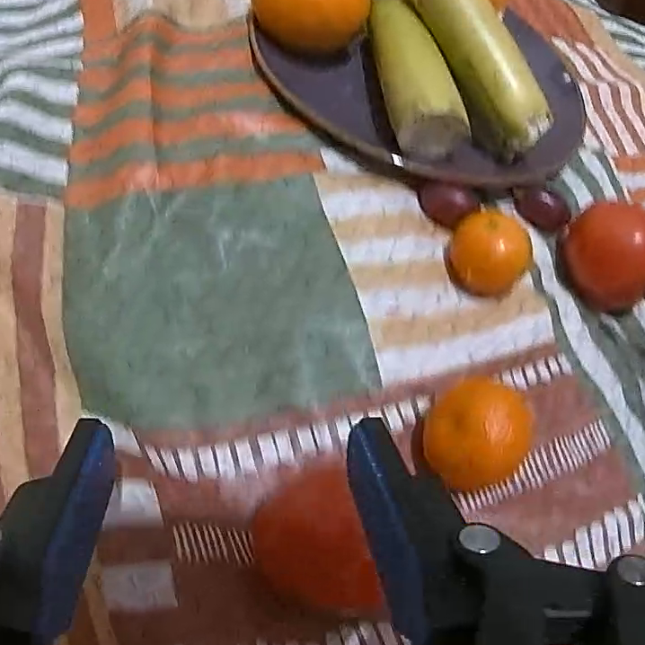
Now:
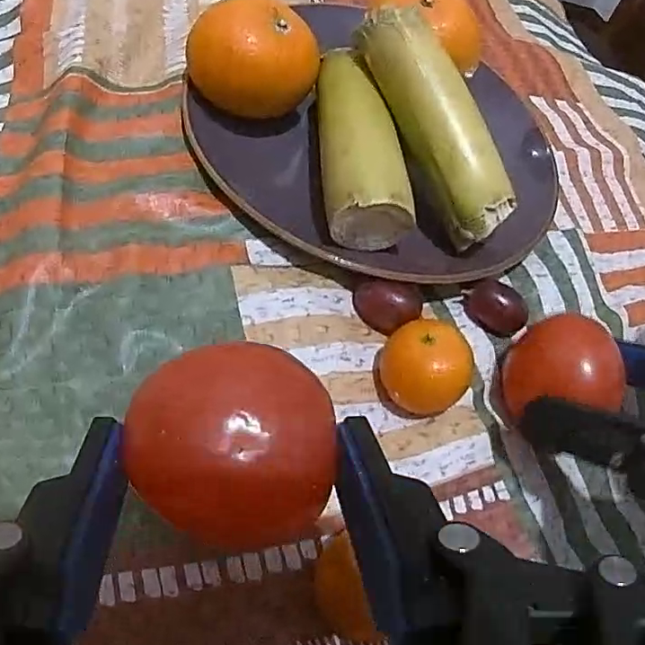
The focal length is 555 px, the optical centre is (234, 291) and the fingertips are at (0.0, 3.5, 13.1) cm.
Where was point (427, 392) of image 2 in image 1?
[493, 271]
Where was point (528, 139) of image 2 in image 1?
[557, 69]
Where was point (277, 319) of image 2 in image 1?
[357, 216]
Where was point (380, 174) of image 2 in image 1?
[437, 90]
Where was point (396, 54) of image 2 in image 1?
out of view
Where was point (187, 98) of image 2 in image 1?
[254, 35]
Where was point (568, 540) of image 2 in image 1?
[628, 405]
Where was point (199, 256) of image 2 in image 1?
[284, 165]
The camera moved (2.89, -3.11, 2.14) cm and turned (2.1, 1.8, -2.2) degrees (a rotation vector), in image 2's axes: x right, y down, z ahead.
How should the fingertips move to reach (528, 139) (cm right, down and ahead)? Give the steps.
In image 1: (557, 69)
Lens distortion: too large to triangulate
Estimated depth ≈ 26.2 cm
Right of the camera ≈ 15.9 cm
Down from the camera ≈ -8.2 cm
From the fingertips = (right, down, depth) - fingertips = (15.9, -8.2, 26.2) - (0.0, 3.5, 13.1) = (15.9, -11.7, 13.1) cm
Is that point where the fingertips would close? no
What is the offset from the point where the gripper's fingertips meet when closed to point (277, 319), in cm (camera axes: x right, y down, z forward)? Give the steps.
In image 1: (357, 216)
Lens distortion: small
Corrected for the turn = (357, 216) rotated by (-2.1, -1.8, 2.2) degrees = (341, 241)
Parallax in y = 241 - 319 = -78 px
Pixels from centre = 241 - 291 = -50 px
Depth = (focal length × move down - pixels from centre × move ahead) / parallax = (555 × (-3.11) - (-50) × 2.14) / (-78) = (-1726.05 - (-107)) / (-78) = -1619.05 / (-78) = 20.8 cm
Right of the camera = (x - centre x) × depth / focal length = (277 - 234) × 20.8 / 555 = 1.6 cm
Down from the camera = (y - centre y) × depth / focal length = (319 - 291) × 20.8 / 555 = 1.0 cm
From the fingertips = (right, down, depth) - fingertips = (1.6, 1.0, 20.8) - (0.0, 3.5, 13.1) = (1.6, -2.5, 7.7) cm
Is that point where the fingertips would close? no
